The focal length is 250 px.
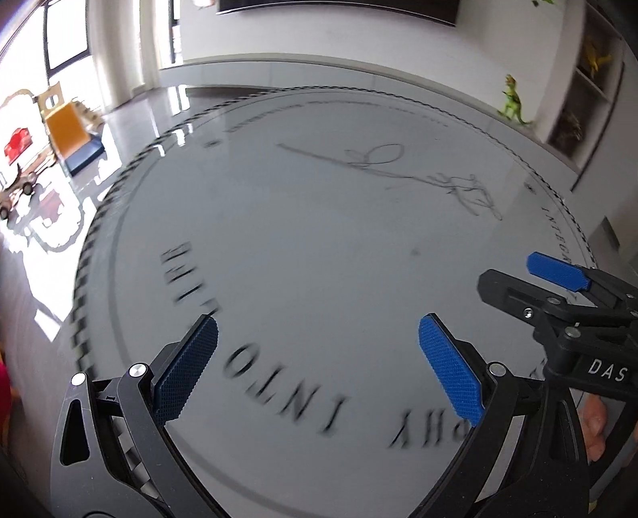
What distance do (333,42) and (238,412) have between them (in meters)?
1.771

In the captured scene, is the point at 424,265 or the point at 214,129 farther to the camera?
the point at 214,129

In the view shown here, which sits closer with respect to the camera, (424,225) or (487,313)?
(487,313)

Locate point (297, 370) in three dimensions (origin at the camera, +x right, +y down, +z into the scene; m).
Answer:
(-0.013, 0.068, 0.140)

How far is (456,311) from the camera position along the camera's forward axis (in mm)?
171

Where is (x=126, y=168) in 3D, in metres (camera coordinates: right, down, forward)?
(-0.277, -0.128, 0.261)

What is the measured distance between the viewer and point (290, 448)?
111mm

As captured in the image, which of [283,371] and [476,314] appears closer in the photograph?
[283,371]

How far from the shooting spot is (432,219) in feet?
0.763

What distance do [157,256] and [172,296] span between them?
4.6 cm

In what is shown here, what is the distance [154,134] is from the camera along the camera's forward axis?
1249 millimetres

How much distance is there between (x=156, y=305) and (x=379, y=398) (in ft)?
0.551

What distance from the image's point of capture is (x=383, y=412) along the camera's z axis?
0.126m

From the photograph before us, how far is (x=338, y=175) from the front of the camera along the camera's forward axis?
0.860ft

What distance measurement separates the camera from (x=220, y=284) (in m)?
0.172

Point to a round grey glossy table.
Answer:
[303,239]

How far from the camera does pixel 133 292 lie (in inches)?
6.23

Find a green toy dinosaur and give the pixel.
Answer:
(513, 101)

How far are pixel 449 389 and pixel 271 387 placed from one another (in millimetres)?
101
